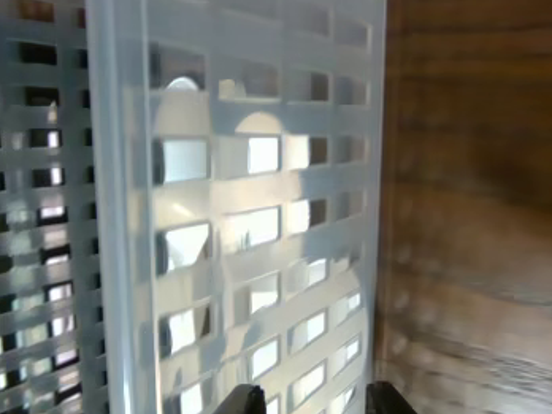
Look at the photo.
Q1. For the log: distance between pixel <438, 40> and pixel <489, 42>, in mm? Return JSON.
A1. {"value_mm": 12}

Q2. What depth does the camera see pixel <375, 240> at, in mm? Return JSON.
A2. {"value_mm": 144}

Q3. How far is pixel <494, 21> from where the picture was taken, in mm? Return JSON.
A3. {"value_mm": 120}

